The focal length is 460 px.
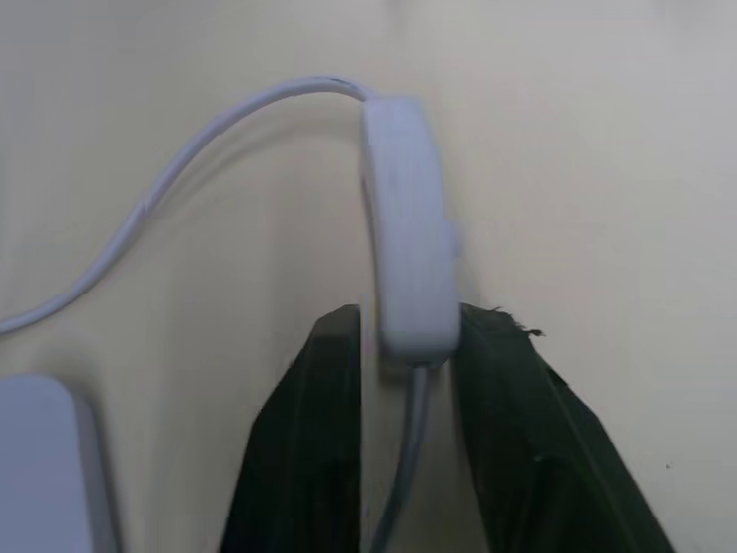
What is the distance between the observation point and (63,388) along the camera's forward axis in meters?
0.102

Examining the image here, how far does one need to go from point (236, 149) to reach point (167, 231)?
0.030 metres

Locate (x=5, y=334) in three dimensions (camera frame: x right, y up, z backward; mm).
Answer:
(-98, -16, -122)

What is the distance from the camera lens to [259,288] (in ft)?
0.376

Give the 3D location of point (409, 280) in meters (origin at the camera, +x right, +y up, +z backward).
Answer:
(0.007, -0.001, -0.080)

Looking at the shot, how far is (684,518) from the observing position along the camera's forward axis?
82 mm

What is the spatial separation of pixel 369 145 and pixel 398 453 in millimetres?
61

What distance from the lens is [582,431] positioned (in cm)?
6.3

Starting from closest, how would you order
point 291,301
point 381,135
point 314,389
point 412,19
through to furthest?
1. point 314,389
2. point 381,135
3. point 291,301
4. point 412,19

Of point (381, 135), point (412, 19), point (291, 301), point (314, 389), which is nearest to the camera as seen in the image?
point (314, 389)

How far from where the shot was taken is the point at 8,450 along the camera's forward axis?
94 millimetres

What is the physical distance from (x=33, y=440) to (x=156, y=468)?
2.6 cm

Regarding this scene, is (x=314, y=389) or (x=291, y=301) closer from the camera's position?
(x=314, y=389)

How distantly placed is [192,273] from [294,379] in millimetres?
60

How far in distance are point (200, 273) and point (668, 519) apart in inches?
4.51

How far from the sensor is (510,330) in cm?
7.8

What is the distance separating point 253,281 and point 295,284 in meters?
0.011

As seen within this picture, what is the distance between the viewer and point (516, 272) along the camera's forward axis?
0.104 m

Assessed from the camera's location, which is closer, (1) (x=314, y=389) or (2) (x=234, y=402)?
(1) (x=314, y=389)

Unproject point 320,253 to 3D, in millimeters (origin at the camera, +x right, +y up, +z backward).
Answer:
(-12, 6, -115)

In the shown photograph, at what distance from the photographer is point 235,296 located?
115 mm

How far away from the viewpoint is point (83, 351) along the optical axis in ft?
0.384

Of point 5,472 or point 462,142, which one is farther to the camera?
point 462,142
